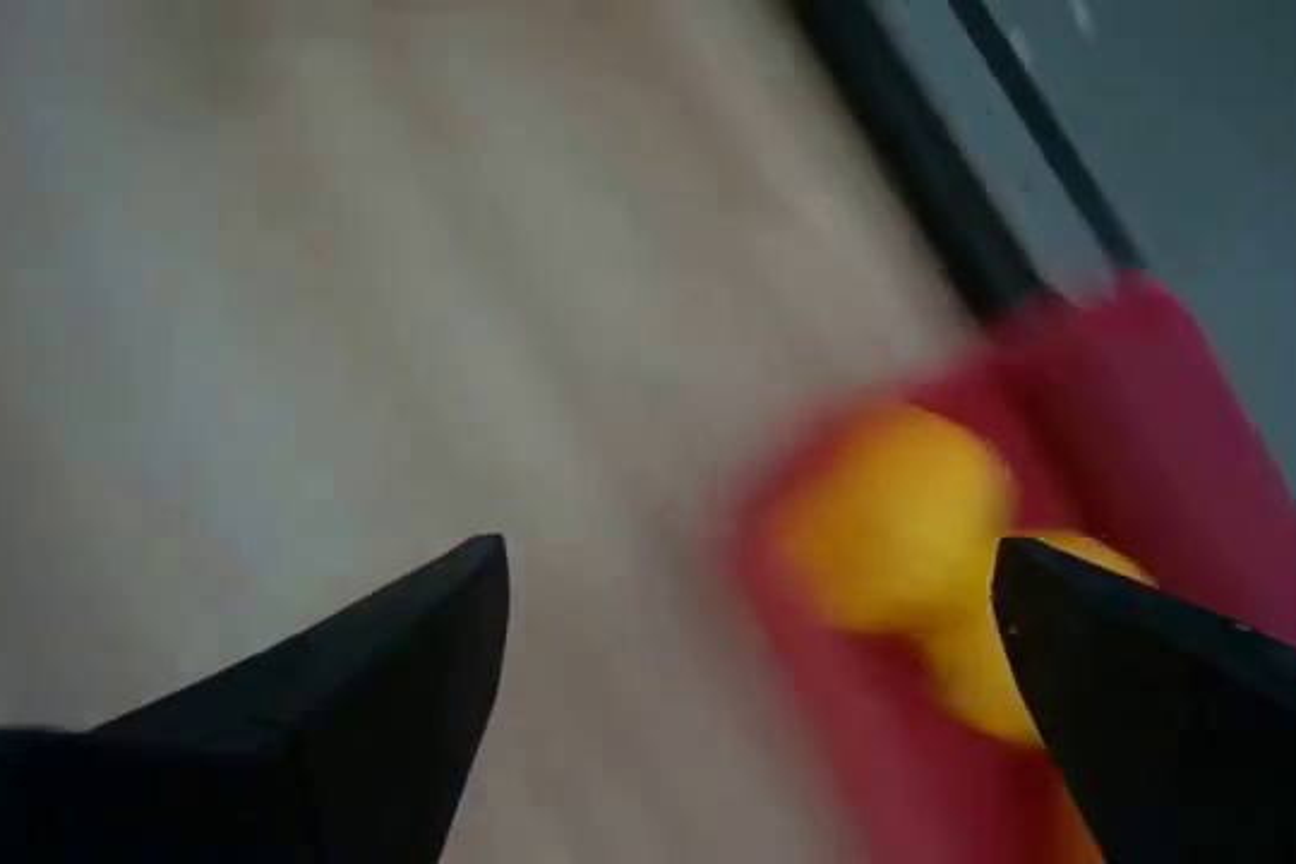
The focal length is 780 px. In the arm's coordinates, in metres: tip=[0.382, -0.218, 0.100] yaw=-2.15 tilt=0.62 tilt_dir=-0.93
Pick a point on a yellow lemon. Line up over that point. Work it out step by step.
Yellow lemon: at (896, 514)
Spot straight below the gripper: (632, 586)
Offset right in the picture ≈ 0.058 m
Offset up in the picture ≈ 0.017 m
Picture right, in the arm's axes = (cos(yaw), sin(yaw)) = (cos(-2.15), sin(-2.15)) = (-0.547, -0.837)
Picture up, in the arm's axes = (-sin(yaw), cos(yaw)) = (0.837, -0.547)
Move = offset right × picture right + offset up × picture up = 0.058 × (-0.547, -0.837) + 0.017 × (0.837, -0.547) = (-0.017, -0.058) m
New position = tip + move = (0.382, -0.218) + (-0.017, -0.058) = (0.365, -0.276) m
Length of the move = √((-0.017)² + (-0.058)²) = 0.060 m
Already lined up (within 0.02 m)? 0.060 ≥ 0.02, so no
